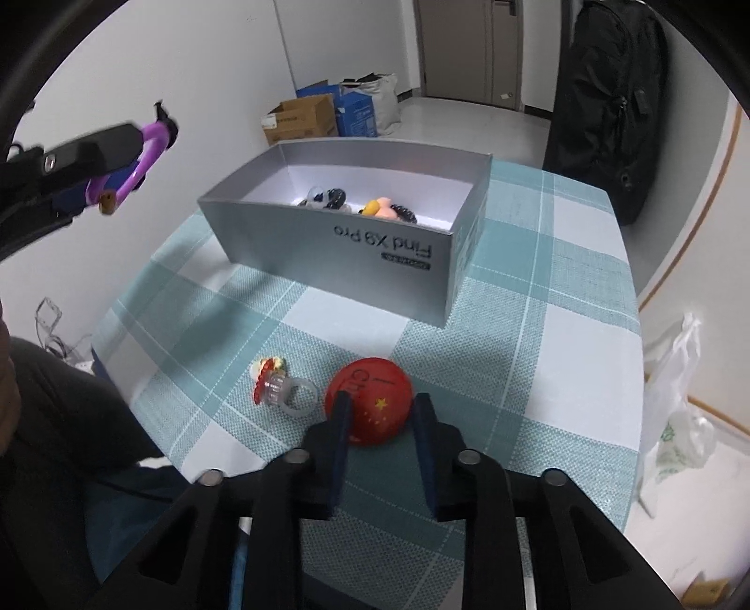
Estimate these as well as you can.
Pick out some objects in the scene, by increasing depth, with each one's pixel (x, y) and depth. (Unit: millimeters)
red round badge: [381, 393], 119 mm
clear plastic ring toy: [273, 387], 126 mm
gray cardboard box: [416, 272], 128 mm
black hair tie: [405, 214], 205 mm
brown cardboard box: [311, 116], 847 mm
blue cardboard box: [355, 113], 1058 mm
white plastic bag: [382, 91], 1134 mm

